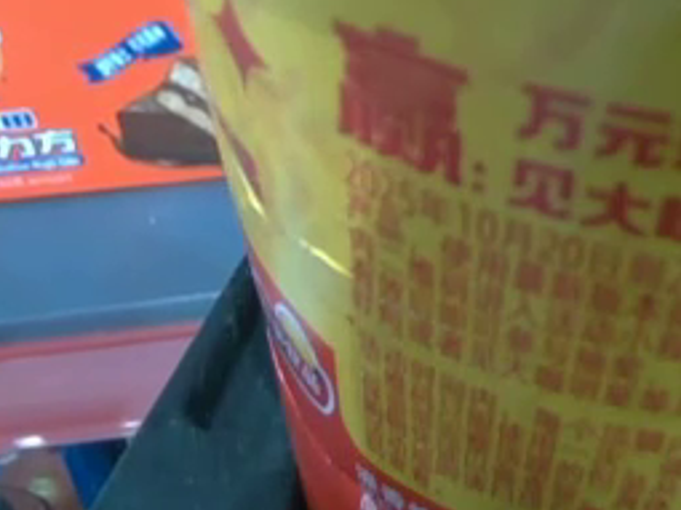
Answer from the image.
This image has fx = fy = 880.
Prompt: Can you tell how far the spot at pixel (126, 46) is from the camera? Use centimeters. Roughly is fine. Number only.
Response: 33

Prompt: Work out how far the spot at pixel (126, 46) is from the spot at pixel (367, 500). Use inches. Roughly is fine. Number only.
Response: 11

